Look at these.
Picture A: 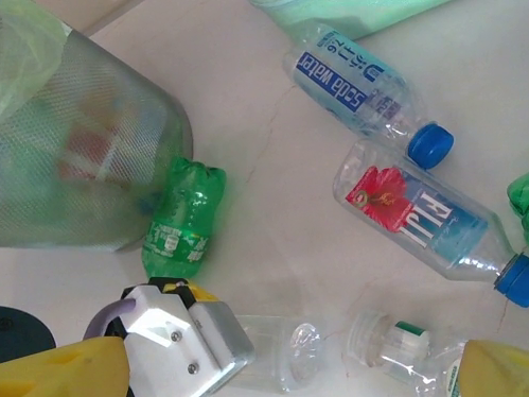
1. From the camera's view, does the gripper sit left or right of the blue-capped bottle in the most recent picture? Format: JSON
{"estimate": "left"}
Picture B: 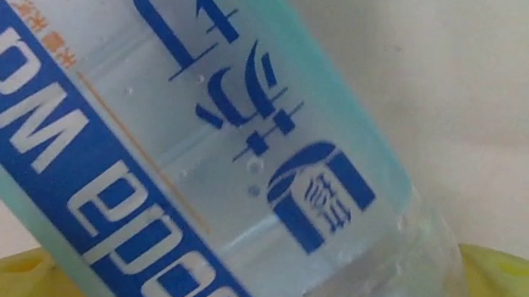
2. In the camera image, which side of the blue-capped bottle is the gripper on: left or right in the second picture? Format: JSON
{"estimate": "right"}
